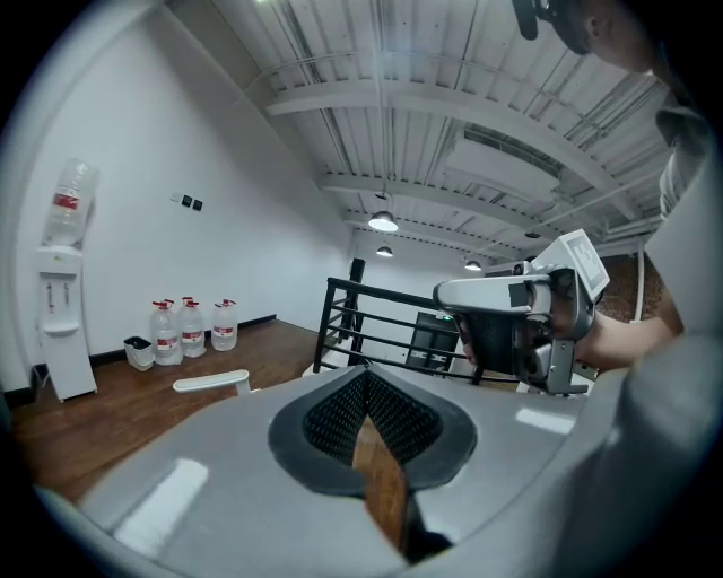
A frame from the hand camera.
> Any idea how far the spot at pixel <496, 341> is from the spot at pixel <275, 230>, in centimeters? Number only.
275.7
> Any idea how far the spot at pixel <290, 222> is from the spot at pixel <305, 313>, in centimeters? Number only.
226.6
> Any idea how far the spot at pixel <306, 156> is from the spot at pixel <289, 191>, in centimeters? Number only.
74.0
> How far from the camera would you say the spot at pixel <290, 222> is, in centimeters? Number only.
266.1
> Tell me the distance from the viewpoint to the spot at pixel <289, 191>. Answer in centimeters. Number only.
236.8
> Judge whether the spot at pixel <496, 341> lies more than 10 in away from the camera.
No
